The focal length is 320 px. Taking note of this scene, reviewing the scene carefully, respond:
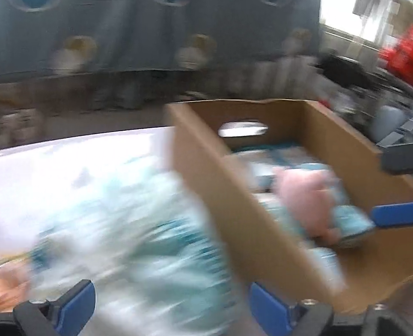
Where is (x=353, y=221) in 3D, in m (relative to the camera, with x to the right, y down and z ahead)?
(0.214, 0.071, 0.423)

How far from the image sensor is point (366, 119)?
167.7 cm

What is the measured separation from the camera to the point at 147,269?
260 mm

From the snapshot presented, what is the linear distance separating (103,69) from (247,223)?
1.255m

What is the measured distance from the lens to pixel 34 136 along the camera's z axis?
120.5 centimetres

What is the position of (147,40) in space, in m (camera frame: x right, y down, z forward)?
(-0.249, -0.582, 1.353)

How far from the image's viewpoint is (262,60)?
1616 mm

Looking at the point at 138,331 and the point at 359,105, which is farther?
the point at 359,105

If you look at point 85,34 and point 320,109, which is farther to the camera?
point 85,34

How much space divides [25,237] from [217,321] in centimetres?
27.5

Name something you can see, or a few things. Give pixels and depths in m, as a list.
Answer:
- crumpled pale teal-and-white plastic bag (139,243): 0.273 m
- cardboard box (212,192): 0.390 m

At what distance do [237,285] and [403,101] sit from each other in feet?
5.345

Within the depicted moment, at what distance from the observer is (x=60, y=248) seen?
0.272 meters

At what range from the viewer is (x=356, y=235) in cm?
41.1

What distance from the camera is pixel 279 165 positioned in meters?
0.545

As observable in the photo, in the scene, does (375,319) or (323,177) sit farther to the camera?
(323,177)

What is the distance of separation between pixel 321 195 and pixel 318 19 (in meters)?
1.542

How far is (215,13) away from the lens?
54.24 inches
